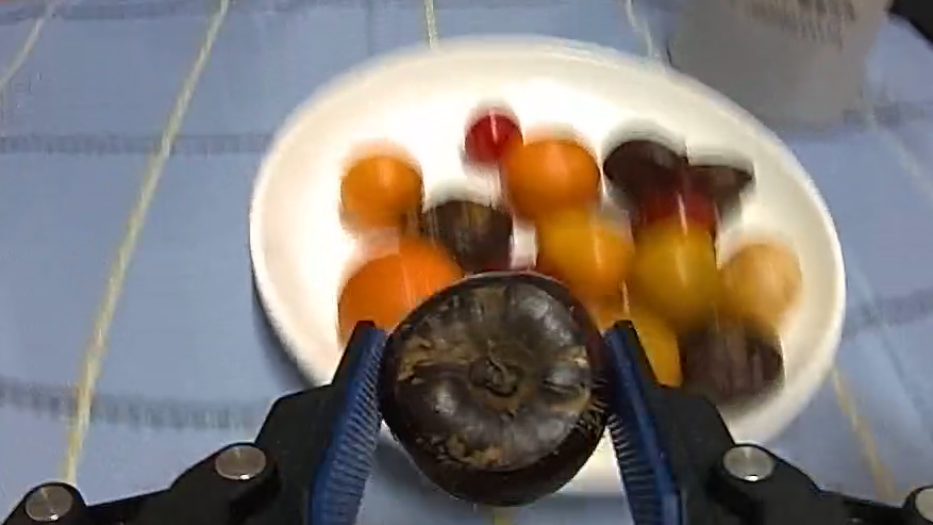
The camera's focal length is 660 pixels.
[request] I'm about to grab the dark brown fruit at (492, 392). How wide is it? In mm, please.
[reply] 39 mm, roughly.
